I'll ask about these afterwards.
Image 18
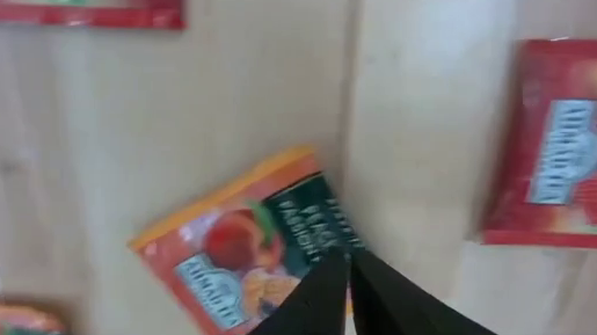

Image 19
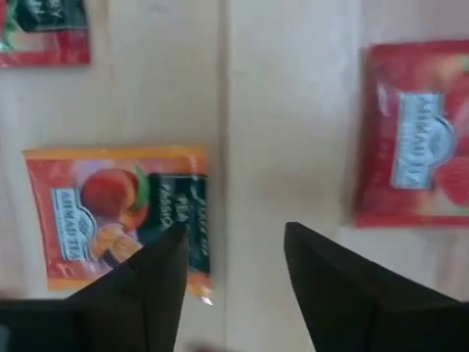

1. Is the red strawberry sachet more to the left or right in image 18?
right
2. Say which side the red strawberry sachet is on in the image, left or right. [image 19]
right
